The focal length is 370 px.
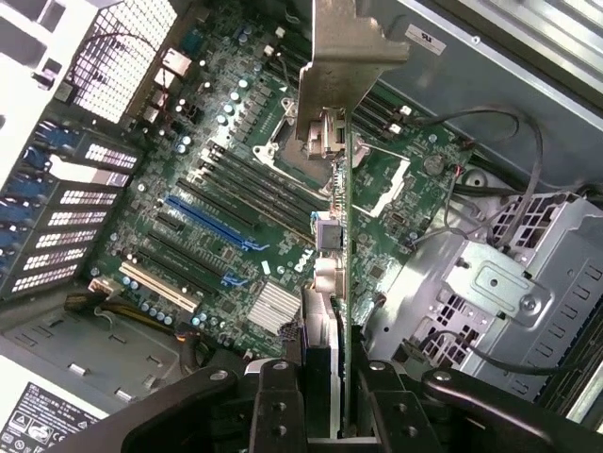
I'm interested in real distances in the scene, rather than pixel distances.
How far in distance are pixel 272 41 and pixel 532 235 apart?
0.300 m

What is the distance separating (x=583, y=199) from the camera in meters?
0.308

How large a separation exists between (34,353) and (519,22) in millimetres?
545

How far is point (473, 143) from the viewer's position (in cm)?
36.8

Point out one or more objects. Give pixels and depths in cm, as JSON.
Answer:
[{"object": "graphics card", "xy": [348, 236], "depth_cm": 12.8}]

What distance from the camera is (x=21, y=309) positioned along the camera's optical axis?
11.48 inches

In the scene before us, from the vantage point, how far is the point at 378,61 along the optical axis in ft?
0.303

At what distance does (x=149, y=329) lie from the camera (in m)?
0.370

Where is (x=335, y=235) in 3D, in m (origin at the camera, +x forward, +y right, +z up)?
(0.139, 0.013, -0.002)

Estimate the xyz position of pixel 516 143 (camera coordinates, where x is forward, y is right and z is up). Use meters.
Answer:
(0.328, 0.193, 0.078)

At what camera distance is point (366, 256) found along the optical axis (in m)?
0.384

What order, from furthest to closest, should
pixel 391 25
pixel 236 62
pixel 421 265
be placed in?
pixel 421 265 → pixel 236 62 → pixel 391 25

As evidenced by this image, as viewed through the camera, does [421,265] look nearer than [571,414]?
No

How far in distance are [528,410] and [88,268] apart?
0.402m

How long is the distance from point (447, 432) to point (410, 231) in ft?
0.978

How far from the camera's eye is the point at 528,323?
30.9 centimetres

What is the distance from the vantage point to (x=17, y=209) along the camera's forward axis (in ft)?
0.846

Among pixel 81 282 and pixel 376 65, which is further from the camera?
pixel 81 282
